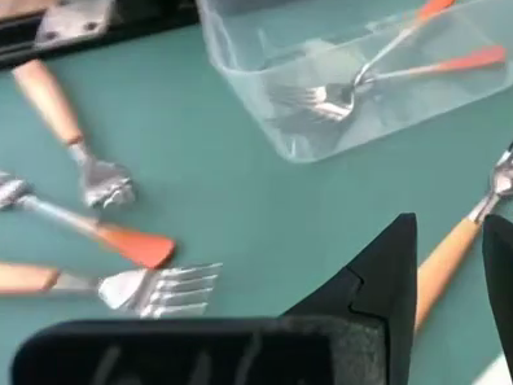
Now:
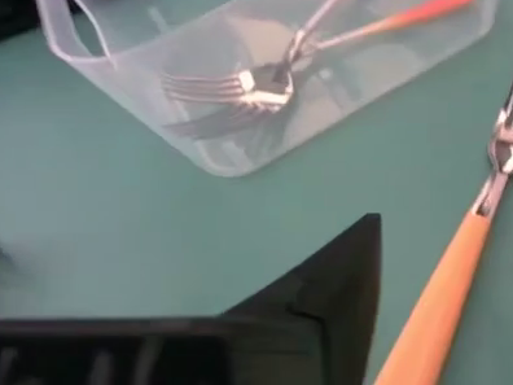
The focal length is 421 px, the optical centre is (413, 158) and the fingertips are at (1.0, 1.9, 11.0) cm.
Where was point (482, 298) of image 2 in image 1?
[464, 283]
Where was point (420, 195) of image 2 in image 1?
[433, 200]
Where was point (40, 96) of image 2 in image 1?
[174, 80]
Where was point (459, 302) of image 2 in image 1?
[444, 282]
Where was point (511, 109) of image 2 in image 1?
out of view
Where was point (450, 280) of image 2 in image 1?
[440, 264]
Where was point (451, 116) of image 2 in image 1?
[468, 146]
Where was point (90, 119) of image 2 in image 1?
[206, 104]
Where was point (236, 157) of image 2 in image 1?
[304, 149]
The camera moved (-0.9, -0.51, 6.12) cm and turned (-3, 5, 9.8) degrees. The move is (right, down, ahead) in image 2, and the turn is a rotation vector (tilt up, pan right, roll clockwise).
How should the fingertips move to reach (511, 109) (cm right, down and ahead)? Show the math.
Match in image 1: out of view, so can't triangulate
Estimated depth ≈ 19.3 cm
Right of the camera = (x − centre x) × depth / focal length = (511 − 413) × 19.3 / 421 = 4.5 cm
Down from the camera = (y − centre y) × depth / focal length = (109 − 158) × 19.3 / 421 = -2.2 cm
Offset = (right, down, depth) − fingertips = (4.5, -2.2, 19.3) − (1.0, 1.9, 11.0) = (3.5, -4.1, 8.3) cm
If I closed now, would that point be between the fingertips? no
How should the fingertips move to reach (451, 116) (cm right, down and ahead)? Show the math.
Match in image 1: (468, 146)
Lens distortion: small
With the camera's turn undone = (468, 146) rotated by (3, -5, -9.8) degrees = (427, 118)
Shift in x = 427 − 451 = -24 px
Pixels from centre = 427 − 413 = 14 px
Depth = (focal length × move right − pixels from centre × move ahead) / shift = (421 × (-0.9) − 14 × 6.12) / (-24) = (-378.9 − 85.68) / (-24) = -464.58 / (-24) = 19.4 cm
Right of the camera = (x − centre x) × depth / focal length = (451 − 413) × 19.4 / 421 = 1.8 cm
Down from the camera = (y − centre y) × depth / focal length = (116 − 158) × 19.4 / 421 = -1.9 cm
Offset = (right, down, depth) − fingertips = (1.8, -1.9, 19.4) − (1.0, 1.9, 11.0) = (0.8, -3.8, 8.4) cm
If I closed now, would that point be between the fingertips? no
